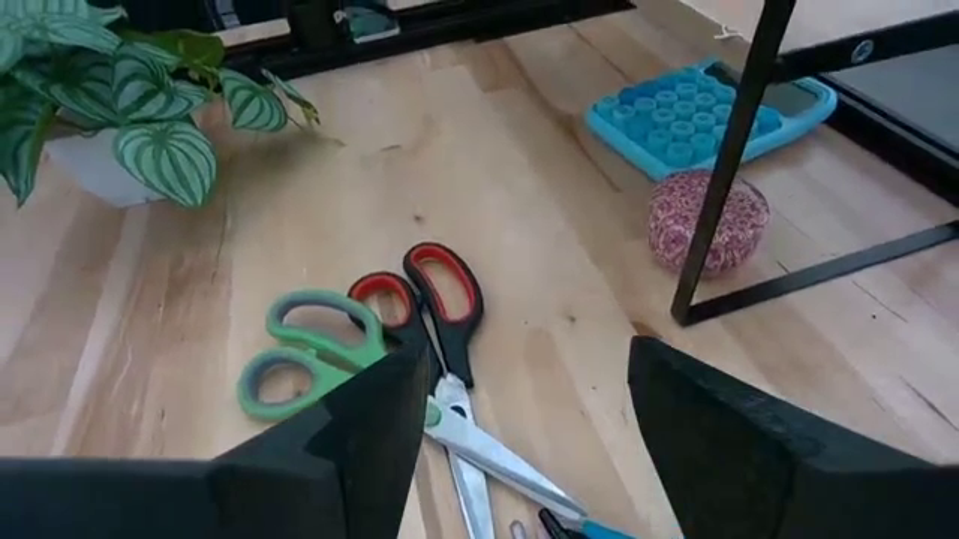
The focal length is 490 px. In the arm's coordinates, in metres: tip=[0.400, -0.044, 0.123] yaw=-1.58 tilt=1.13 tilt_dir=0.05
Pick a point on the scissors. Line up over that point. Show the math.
Scissors: pixel (310, 345)
Going straight down, the gripper lands at: (542, 528)
Gap right in the picture ≈ -0.116 m
Gap up in the picture ≈ 0.091 m
Picture right, in the arm's axes = (cos(yaw), sin(yaw)) = (cos(-1.58), sin(-1.58)) = (-0.009, -1.000)
Picture up, in the arm's axes = (-sin(yaw), cos(yaw)) = (1.000, -0.009)
Move = gap right · picture right + gap up · picture up = -0.116 · (-0.009, -1.000) + 0.091 · (1.000, -0.009) = (0.092, 0.115) m
Goal = tip + move = (0.400, -0.044) + (0.092, 0.115) = (0.492, 0.071) m
Length of the move = √(0.092² + 0.115²) = 0.147 m
Already lined up (within 0.02 m)? 0.147 ≥ 0.02, so no
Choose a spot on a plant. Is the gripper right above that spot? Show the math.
Plant: pixel (95, 77)
Going straight down, the gripper lands at: (542, 528)
Gap right in the picture ≈ -0.260 m
Gap up in the picture ≈ 0.239 m
Picture right, in the arm's axes = (cos(yaw), sin(yaw)) = (cos(-1.58), sin(-1.58)) = (-0.009, -1.000)
Picture up, in the arm's axes = (-sin(yaw), cos(yaw)) = (1.000, -0.009)
Move = gap right · picture right + gap up · picture up = -0.260 · (-0.009, -1.000) + 0.239 · (1.000, -0.009) = (0.241, 0.258) m
Goal = tip + move = (0.400, -0.044) + (0.241, 0.258) = (0.641, 0.214) m
Length of the move = √(0.241² + 0.258²) = 0.353 m
Lined up (within 0.02 m)? 0.353 ≥ 0.02, so no
